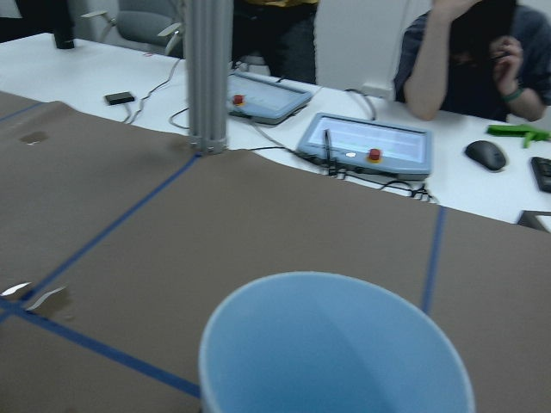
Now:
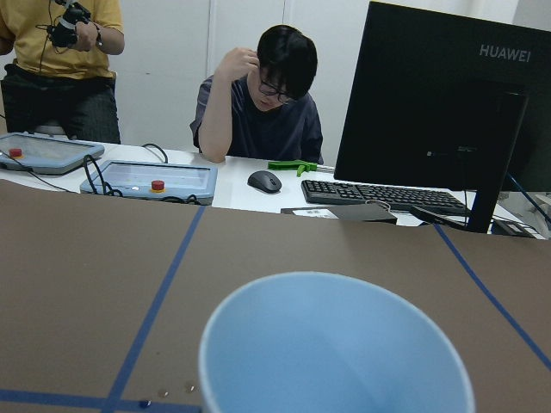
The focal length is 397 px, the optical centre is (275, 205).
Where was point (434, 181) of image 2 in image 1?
out of view
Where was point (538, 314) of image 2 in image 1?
out of view
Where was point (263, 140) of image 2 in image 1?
[486, 98]
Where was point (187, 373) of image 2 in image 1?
out of view
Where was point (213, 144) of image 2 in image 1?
[424, 100]
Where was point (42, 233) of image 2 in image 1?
[293, 224]
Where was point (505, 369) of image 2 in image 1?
out of view
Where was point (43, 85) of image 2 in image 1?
[252, 15]
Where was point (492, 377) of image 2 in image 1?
out of view
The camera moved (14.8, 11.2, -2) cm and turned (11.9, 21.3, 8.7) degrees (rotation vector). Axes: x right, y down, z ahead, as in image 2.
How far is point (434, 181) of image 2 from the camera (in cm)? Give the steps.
Match in image 1: out of view, so can't triangulate
Depth by eye ≈ 80.2 cm
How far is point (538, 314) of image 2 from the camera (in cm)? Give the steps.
Match in image 1: out of view, so can't triangulate
Depth by eye ≈ 47.7 cm
